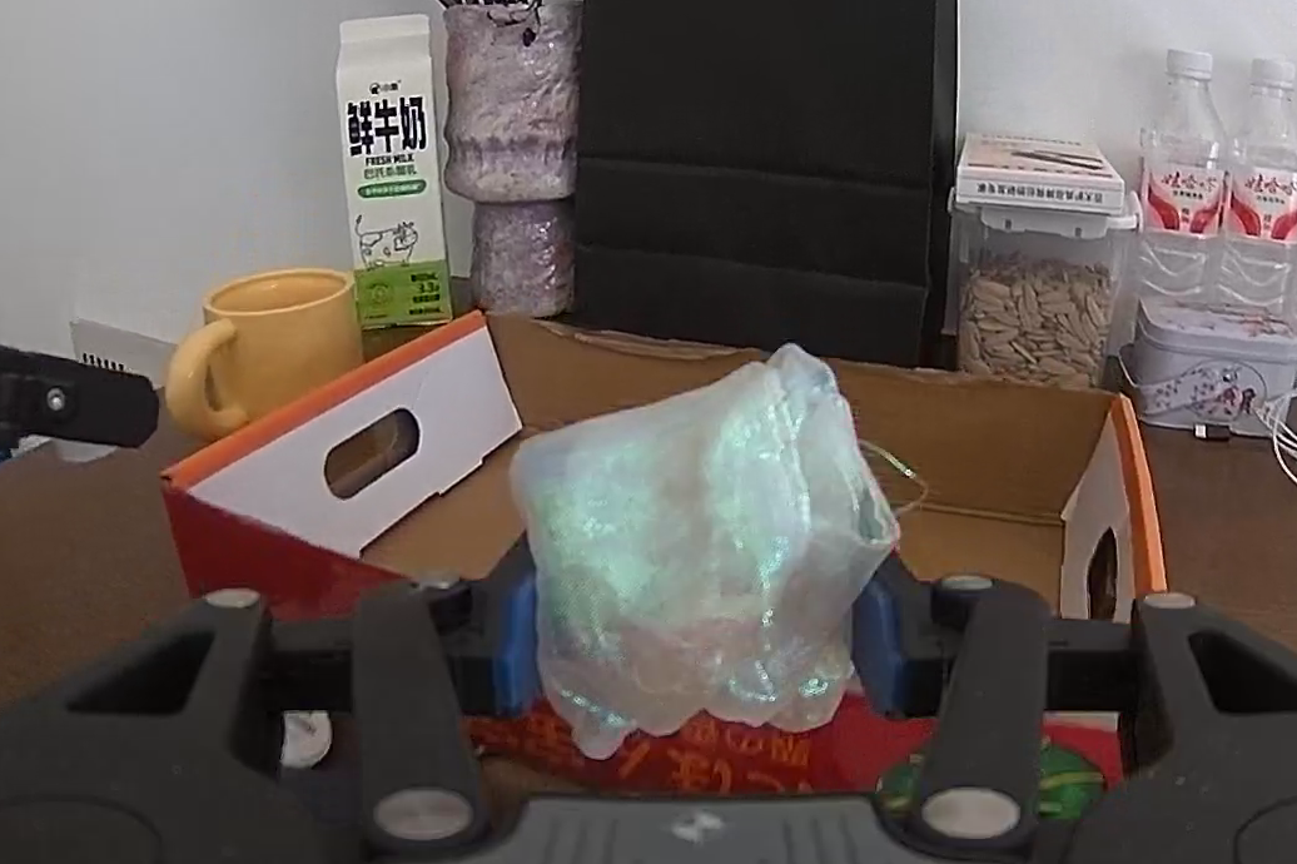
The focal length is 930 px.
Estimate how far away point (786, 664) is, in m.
0.116
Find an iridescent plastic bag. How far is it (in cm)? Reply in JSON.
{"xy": [710, 532], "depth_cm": 11.7}
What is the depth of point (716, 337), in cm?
64.7
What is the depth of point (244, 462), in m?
0.327
